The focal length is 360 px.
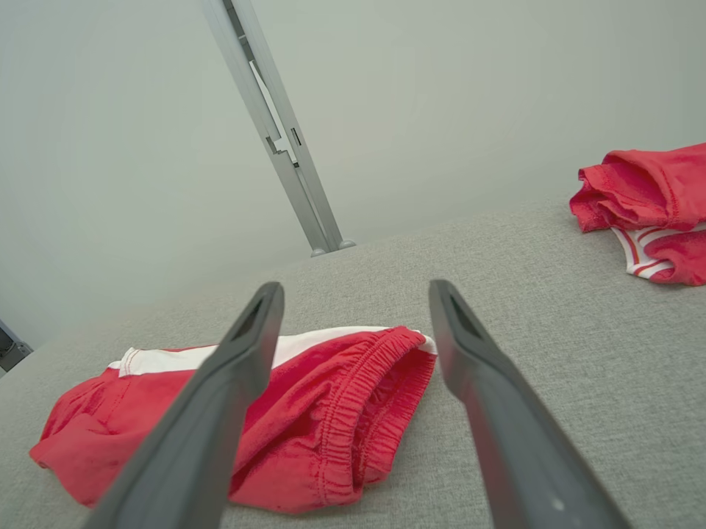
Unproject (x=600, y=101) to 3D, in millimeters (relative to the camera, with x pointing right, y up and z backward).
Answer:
(438, 289, -644)

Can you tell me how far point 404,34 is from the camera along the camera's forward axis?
61.0 centimetres

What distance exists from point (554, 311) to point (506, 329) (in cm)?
3.7

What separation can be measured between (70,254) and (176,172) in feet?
1.29

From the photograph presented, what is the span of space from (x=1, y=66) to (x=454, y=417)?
1003mm

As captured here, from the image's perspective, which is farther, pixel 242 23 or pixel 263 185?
pixel 263 185

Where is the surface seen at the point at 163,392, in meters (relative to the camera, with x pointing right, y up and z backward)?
(-0.159, -0.108, -0.299)

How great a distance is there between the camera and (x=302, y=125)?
69.5cm

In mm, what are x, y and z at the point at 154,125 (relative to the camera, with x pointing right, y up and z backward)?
(-397, 279, -709)

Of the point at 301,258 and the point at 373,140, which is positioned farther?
the point at 301,258

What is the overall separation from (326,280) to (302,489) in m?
0.25

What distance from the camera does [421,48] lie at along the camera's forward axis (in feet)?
2.03

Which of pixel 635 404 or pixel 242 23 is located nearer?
pixel 635 404

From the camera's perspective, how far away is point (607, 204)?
0.30m

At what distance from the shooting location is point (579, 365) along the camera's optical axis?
0.726 feet

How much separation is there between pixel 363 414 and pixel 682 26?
0.81m

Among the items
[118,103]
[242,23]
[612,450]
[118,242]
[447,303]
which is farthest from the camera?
[118,242]

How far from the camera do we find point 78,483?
234 millimetres

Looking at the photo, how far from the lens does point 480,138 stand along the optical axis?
2.255ft

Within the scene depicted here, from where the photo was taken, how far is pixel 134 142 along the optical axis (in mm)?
727

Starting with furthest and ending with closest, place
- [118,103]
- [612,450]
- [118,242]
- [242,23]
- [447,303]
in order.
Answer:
1. [118,242]
2. [118,103]
3. [242,23]
4. [612,450]
5. [447,303]

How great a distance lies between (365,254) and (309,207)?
1.219ft

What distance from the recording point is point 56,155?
0.75 m
